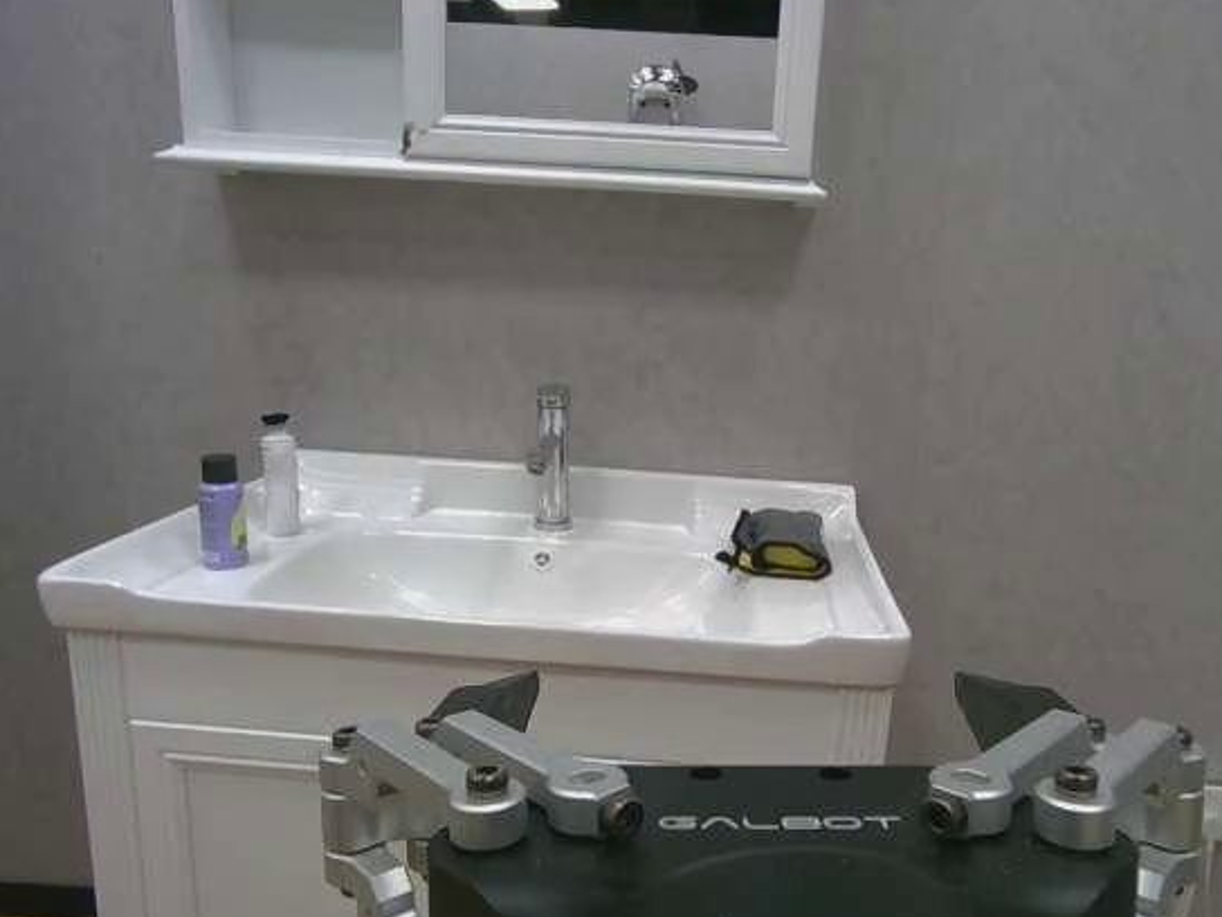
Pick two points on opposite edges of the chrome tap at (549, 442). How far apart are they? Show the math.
Physical size ≈ 18.9 cm
Opposite edges: (549, 385), (549, 529)
Size in the image = 529 − 385 = 144 px
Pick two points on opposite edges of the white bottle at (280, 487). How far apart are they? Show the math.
Physical size ≈ 14.4 cm
Opposite edges: (276, 414), (283, 535)
Size in the image = √((283 − 276)² + (535 − 414)²) = 121 px
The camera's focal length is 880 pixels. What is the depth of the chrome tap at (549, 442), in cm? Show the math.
Distance = focal length × physical size / size in the image = 880 × 18.9 / 144 = 115.5 cm
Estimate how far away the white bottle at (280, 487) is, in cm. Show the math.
Distance = focal length × physical size / size in the image = 880 × 14.4 / 121 = 104.7 cm
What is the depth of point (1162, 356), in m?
1.133
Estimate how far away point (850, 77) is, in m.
1.061
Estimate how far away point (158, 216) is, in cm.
112.5
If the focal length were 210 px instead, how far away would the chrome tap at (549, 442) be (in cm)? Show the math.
Distance = focal length × physical size / size in the image = 210 × 18.9 / 144 = 27.6 cm
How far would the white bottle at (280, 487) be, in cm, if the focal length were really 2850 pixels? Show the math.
Distance = focal length × physical size / size in the image = 2850 × 14.4 / 121 = 339.2 cm
